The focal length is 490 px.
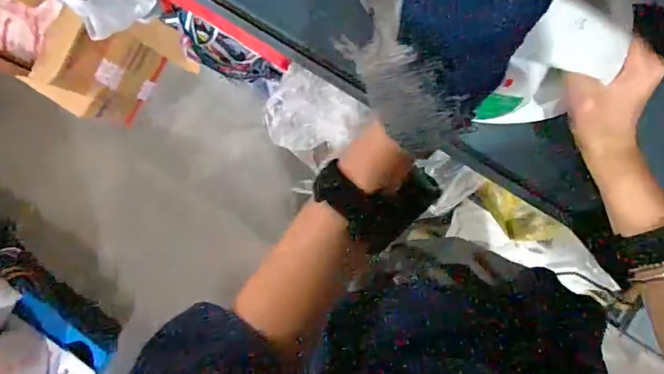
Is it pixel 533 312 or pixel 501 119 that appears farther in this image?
pixel 501 119

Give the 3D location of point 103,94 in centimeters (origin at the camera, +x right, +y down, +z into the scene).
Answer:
(-63.5, -26.2, 139.4)

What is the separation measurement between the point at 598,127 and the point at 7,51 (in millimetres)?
1401

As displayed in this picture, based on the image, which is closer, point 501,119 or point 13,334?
point 501,119

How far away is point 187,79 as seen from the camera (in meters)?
1.528

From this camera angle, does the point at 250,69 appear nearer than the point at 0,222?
Yes

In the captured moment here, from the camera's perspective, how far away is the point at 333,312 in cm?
30.7

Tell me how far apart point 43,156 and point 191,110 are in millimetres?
484

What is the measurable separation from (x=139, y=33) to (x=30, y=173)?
1.915 feet

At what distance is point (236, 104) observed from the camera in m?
1.621

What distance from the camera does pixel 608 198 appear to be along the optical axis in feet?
1.239

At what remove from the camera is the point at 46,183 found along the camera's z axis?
1605 mm

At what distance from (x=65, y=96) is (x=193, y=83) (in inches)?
14.13

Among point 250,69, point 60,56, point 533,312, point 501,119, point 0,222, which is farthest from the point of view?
point 0,222

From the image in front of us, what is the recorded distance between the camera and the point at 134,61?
4.645 ft

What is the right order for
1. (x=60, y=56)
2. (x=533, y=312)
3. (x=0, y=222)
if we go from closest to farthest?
1. (x=533, y=312)
2. (x=60, y=56)
3. (x=0, y=222)

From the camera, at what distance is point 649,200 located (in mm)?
359

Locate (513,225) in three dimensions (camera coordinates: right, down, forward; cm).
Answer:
(31.7, 6.5, 83.9)

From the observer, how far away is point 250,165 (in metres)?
1.764

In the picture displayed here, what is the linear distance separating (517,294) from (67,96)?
1.349 m

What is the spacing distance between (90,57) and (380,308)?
1284 millimetres

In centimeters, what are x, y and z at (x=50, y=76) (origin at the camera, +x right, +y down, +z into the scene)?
(-71.3, -28.5, 127.1)

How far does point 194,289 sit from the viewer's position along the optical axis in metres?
1.713
